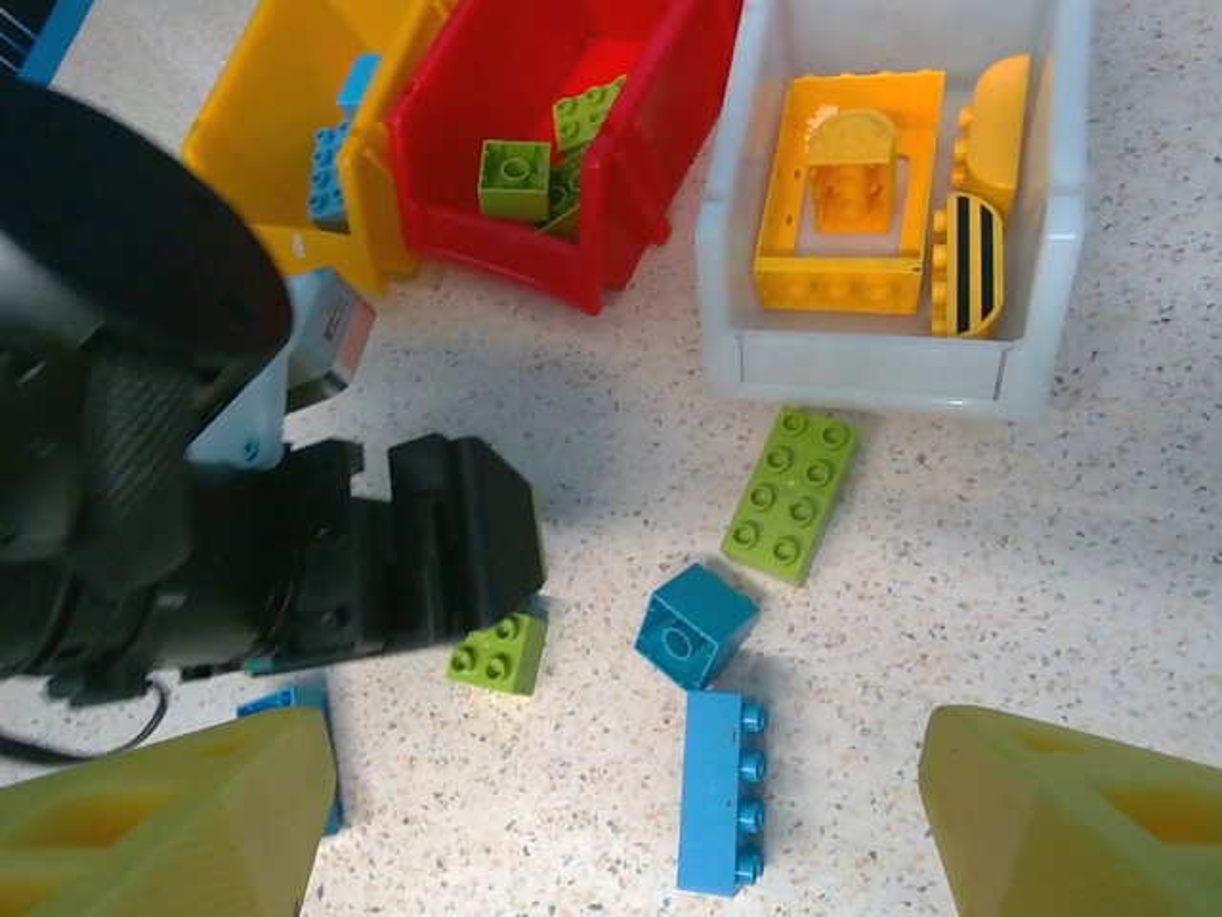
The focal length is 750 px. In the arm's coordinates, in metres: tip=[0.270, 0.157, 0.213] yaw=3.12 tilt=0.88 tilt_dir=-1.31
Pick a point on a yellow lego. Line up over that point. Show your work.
Yellow lego: at (990, 123)
Going straight down, the gripper lands at: (800, 756)
Gap right in the picture ≈ 0.099 m
Gap up in the picture ≈ 0.229 m
Picture right, in the arm's axes = (cos(yaw), sin(yaw)) = (cos(3.12), sin(3.12)) = (-1.000, 0.022)
Picture up, in the arm's axes = (-sin(yaw), cos(yaw)) = (-0.022, -1.000)
Move = gap right × picture right + gap up × picture up = 0.099 × (-1.000, 0.022) + 0.229 × (-0.022, -1.000) = (-0.104, -0.227) m
Target = tip + move = (0.270, 0.157) + (-0.104, -0.227) = (0.166, -0.070) m
Length of the move = √((-0.104)² + (-0.227)²) = 0.250 m
Lined up to begin with (within 0.02 m)? 0.250 ≥ 0.02, so no
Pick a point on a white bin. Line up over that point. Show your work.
White bin: at (799, 358)
Going straight down, the gripper lands at: (800, 756)
Gap right in the picture ≈ 0.017 m
Gap up in the picture ≈ 0.137 m
Picture right, in the arm's axes = (cos(yaw), sin(yaw)) = (cos(3.12), sin(3.12)) = (-1.000, 0.022)
Picture up, in the arm's axes = (-sin(yaw), cos(yaw)) = (-0.022, -1.000)
Move = gap right × picture right + gap up × picture up = 0.017 × (-1.000, 0.022) + 0.137 × (-0.022, -1.000) = (-0.020, -0.137) m
Target = tip + move = (0.270, 0.157) + (-0.020, -0.137) = (0.250, 0.020) m
Length of the move = √((-0.020)² + (-0.137)²) = 0.138 m
Lined up to begin with (within 0.02 m)? 0.138 ≥ 0.02, so no
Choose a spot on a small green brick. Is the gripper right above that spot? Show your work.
Small green brick: at (783, 514)
Going straight down, the gripper lands at: (800, 756)
Gap right in the picture ≈ 0.003 m
Gap up in the picture ≈ 0.085 m
Picture right, in the arm's axes = (cos(yaw), sin(yaw)) = (cos(3.12), sin(3.12)) = (-1.000, 0.022)
Picture up, in the arm's axes = (-sin(yaw), cos(yaw)) = (-0.022, -1.000)
Move = gap right × picture right + gap up × picture up = 0.003 × (-1.000, 0.022) + 0.085 × (-0.022, -1.000) = (-0.005, -0.085) m
Target = tip + move = (0.270, 0.157) + (-0.005, -0.085) = (0.265, 0.072) m
Length of the move = √((-0.005)² + (-0.085)²) = 0.085 m
Lined up (within 0.02 m)? 0.085 ≥ 0.02, so no
